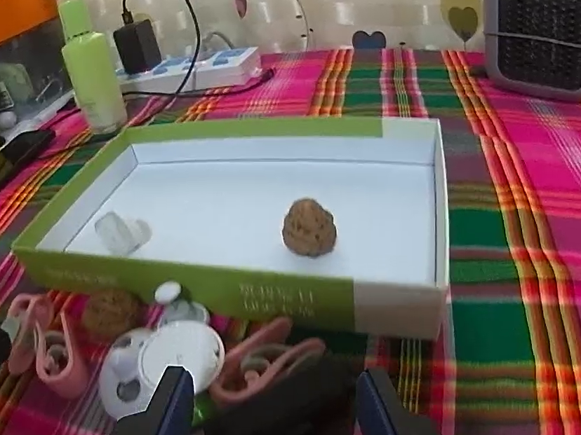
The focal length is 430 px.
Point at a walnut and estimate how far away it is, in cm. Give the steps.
Pixel: (307, 228)
Edge pixels: (305, 255), (316, 201)
Apparent span = sqrt((316 - 305)^2 + (255 - 201)^2) = 55 px
Actual span ≈ 2.8 cm
Distance from the camera = focal length * actual span / apparent span = 430 * 2.8 / 55 = 21.9 cm
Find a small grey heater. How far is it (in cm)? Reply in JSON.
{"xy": [541, 16], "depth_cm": 28.7}
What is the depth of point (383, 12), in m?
0.485
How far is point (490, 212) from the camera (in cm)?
23.4
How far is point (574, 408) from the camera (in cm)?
13.9
